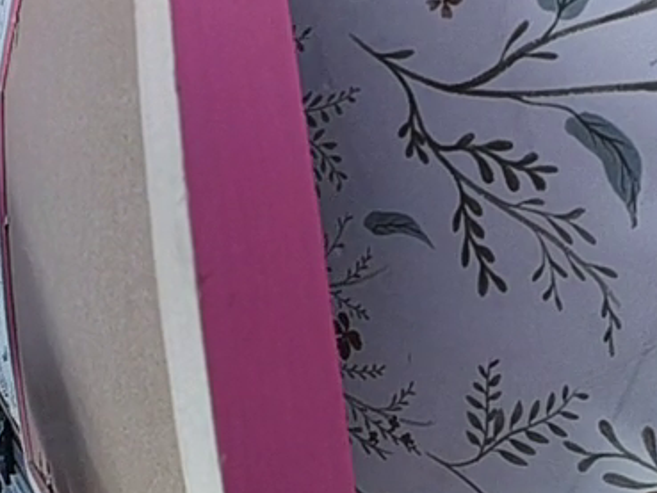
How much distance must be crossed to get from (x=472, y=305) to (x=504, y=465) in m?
0.041

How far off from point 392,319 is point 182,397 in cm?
10.2

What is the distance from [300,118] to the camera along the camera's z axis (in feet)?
0.262

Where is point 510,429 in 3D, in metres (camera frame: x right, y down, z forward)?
(0.045, 0.045, 0.141)

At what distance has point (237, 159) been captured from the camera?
2.94 inches

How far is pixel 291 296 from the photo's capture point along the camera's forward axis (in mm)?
76

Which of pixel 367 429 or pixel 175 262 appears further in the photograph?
pixel 367 429

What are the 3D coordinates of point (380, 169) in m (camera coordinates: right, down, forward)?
(0.015, -0.022, 0.170)

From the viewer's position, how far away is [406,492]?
165 millimetres

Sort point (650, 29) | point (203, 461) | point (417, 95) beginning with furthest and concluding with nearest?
point (417, 95), point (650, 29), point (203, 461)

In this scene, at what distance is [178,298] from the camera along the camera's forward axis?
7.3 cm

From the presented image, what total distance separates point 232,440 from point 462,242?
0.318 ft

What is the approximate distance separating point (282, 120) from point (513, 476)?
0.109 meters

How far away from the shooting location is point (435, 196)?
0.515 ft

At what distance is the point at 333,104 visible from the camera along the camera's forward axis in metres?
0.183

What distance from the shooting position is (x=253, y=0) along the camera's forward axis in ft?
0.260

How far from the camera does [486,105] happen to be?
145mm

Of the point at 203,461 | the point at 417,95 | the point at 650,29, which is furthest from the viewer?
the point at 417,95

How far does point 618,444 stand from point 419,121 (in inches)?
3.75

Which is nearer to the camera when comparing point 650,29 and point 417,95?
point 650,29

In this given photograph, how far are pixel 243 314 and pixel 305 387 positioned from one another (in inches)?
0.49

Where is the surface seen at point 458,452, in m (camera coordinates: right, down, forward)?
(0.035, 0.054, 0.152)

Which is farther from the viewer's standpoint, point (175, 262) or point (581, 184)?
point (581, 184)
